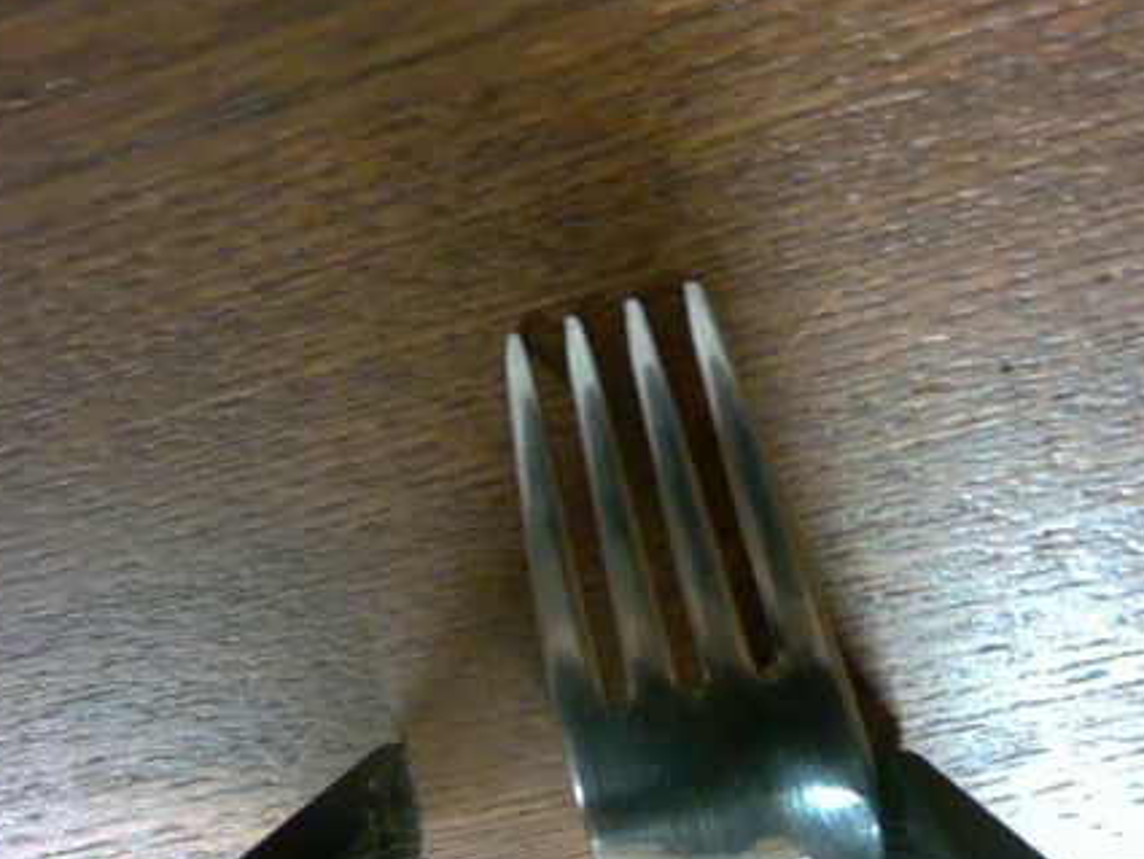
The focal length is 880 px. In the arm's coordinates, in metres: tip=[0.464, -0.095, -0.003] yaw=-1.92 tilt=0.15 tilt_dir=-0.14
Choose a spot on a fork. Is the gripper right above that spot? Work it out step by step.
Fork: at (722, 779)
Where the gripper would land: (639, 791)
Gap right in the picture ≈ 0.008 m
Gap up in the picture ≈ 0.011 m
Picture right, in the arm's axes = (cos(yaw), sin(yaw)) = (cos(-1.92), sin(-1.92)) = (-0.342, -0.940)
Picture up, in the arm's axes = (-sin(yaw), cos(yaw)) = (0.940, -0.342)
Move = gap right · picture right + gap up · picture up = 0.008 · (-0.342, -0.940) + 0.011 · (0.940, -0.342) = (0.008, -0.011) m
Target = tip + move = (0.464, -0.095) + (0.008, -0.011) = (0.472, -0.106) m
Length of the move = √(0.008² + (-0.011)²) = 0.014 m
Lined up (within 0.02 m)? 0.014 < 0.02, so yes
